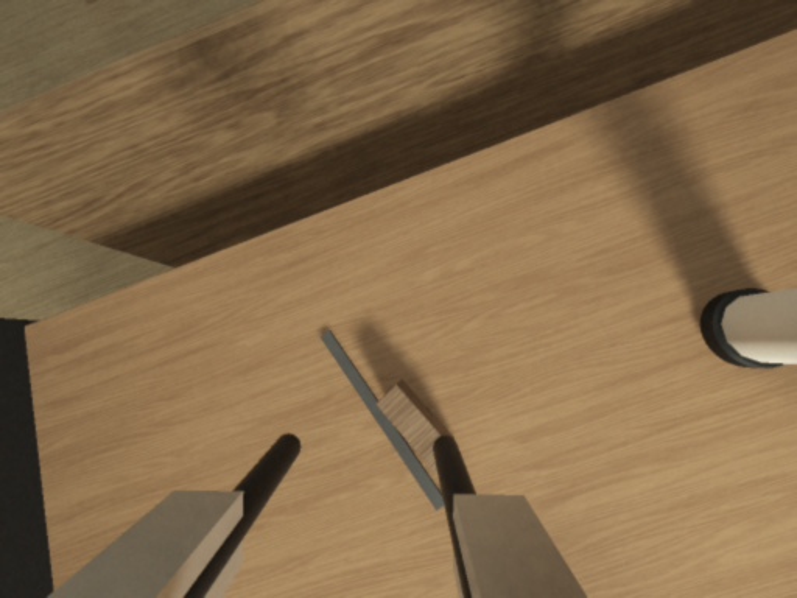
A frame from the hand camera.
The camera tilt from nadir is 11°.
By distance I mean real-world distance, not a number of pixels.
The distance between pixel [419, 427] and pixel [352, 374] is 115 mm.
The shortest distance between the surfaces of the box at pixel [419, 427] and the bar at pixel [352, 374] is 10 mm.
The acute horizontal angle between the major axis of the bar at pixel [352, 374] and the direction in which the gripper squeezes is 53°.
